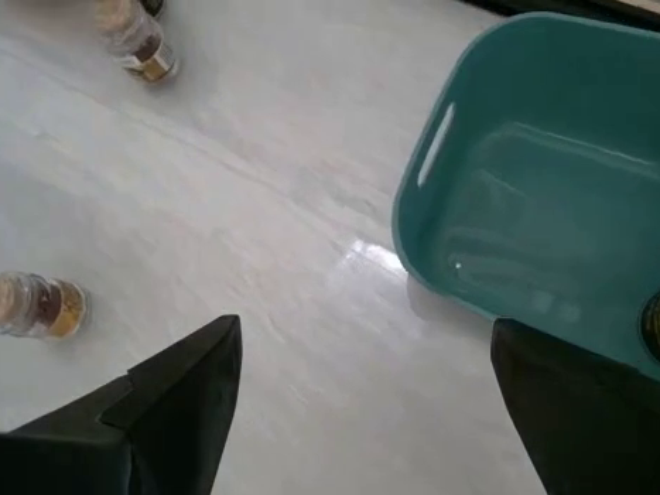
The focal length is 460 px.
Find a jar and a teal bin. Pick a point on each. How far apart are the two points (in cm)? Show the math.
Jar: pixel (27, 304), depth: about 27.2 cm
Teal bin: pixel (601, 119), depth: about 26.0 cm
Difference across the image: about 35.5 cm
Depth difference = 27.2 - 26.0 = 1.2 cm
Straight-line distance = sqrt(difference across the image^2 + depth difference^2) = sqrt(35.5^2 + 1.2^2) = 35.5 cm
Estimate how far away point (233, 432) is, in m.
0.279
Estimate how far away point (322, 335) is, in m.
0.281
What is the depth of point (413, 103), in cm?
30.6
